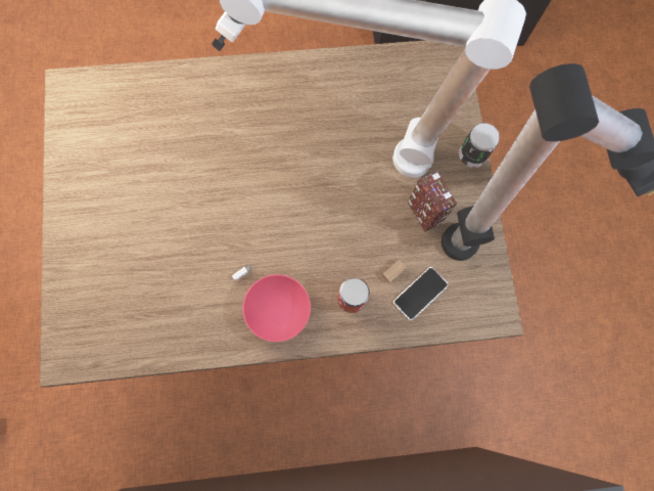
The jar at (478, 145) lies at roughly 5.0 ft from the camera.
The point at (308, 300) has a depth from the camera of 4.9 ft.
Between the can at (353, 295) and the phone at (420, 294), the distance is 0.7 ft.
